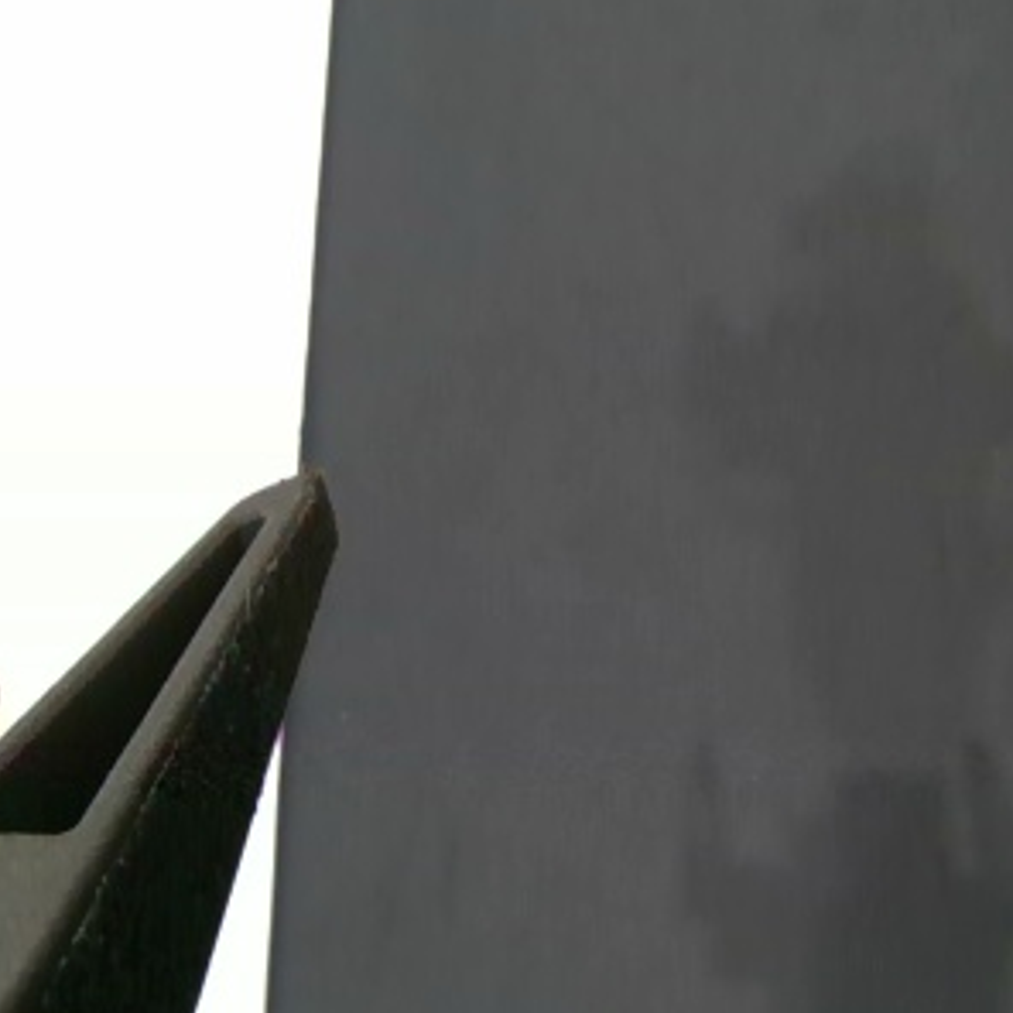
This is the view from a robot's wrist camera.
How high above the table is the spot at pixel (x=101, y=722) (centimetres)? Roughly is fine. 37
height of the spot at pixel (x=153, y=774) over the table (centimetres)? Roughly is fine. 38
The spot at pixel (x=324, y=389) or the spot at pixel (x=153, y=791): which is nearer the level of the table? spot at pixel (x=324, y=389)
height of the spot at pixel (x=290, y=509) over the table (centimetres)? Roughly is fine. 35
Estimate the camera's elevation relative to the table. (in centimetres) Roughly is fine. 45
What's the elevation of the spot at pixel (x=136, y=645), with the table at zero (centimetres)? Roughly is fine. 37
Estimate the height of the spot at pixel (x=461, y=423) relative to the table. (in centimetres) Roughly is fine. 0
